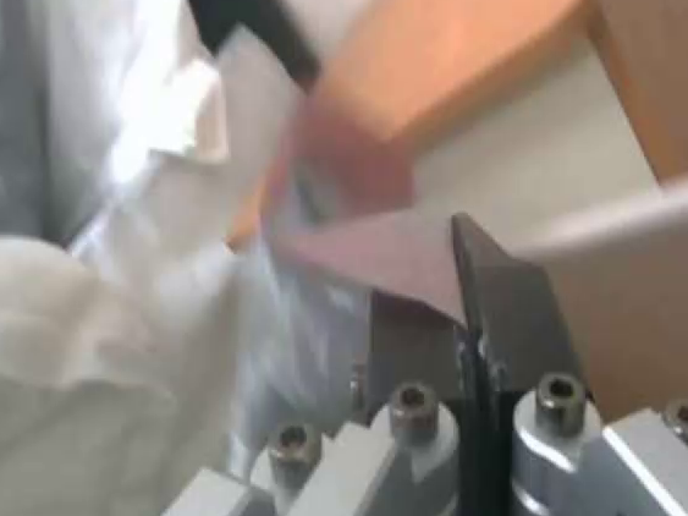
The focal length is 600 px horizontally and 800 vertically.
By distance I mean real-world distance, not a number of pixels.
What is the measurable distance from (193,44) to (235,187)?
6.13 inches

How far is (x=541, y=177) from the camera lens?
41.2 centimetres

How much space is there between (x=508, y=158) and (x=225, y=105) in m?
0.409

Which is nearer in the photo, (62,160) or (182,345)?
(182,345)

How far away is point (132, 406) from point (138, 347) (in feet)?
0.120

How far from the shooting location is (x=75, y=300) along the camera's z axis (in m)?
0.479

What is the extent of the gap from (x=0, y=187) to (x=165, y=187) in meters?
0.164

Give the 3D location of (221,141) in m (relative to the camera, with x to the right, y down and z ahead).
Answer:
(-0.138, -0.101, 0.691)

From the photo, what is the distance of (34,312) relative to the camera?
1.473 ft

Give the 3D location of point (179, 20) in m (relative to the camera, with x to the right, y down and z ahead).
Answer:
(-0.198, -0.216, 0.730)

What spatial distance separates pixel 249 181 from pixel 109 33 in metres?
0.212

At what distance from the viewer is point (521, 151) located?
40.7cm

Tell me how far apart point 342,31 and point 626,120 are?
1.725ft

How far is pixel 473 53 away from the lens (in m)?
0.418

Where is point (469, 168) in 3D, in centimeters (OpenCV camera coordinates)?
(9.4, -5.0, 43.3)

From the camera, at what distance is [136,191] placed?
649mm

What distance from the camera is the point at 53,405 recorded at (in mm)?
456

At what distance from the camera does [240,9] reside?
32.71 inches

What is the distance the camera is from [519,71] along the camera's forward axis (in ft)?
1.227
